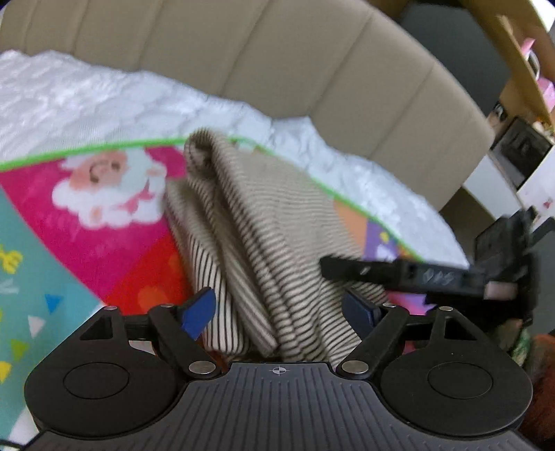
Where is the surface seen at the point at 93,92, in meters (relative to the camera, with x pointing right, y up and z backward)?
(-0.292, 0.218, -0.289)

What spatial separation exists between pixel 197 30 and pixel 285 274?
47.8cm

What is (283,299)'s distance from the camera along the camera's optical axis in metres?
0.132

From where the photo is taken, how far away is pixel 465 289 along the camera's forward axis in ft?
0.467

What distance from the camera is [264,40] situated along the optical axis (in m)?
0.388

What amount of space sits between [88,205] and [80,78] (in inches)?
12.87

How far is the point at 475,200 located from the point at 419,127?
1.612 ft

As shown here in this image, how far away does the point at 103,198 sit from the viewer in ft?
0.627

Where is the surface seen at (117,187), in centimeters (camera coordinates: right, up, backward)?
(-15.1, 4.1, -20.7)

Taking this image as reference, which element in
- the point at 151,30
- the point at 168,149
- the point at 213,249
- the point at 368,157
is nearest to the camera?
the point at 213,249

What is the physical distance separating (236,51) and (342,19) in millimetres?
216

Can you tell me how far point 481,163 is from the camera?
0.656 meters

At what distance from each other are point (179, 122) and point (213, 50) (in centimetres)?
18.8

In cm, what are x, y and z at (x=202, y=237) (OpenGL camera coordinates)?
(-5.2, -0.4, -17.1)

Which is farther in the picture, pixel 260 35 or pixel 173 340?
pixel 260 35

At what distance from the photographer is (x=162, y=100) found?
0.361 metres

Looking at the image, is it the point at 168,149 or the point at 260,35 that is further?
the point at 260,35

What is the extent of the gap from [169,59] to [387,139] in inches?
19.83

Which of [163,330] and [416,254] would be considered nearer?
[163,330]

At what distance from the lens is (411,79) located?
445mm

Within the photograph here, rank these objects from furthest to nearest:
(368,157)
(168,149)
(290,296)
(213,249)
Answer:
(368,157)
(168,149)
(213,249)
(290,296)

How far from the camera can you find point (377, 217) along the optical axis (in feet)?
1.387

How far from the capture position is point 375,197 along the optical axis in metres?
0.475
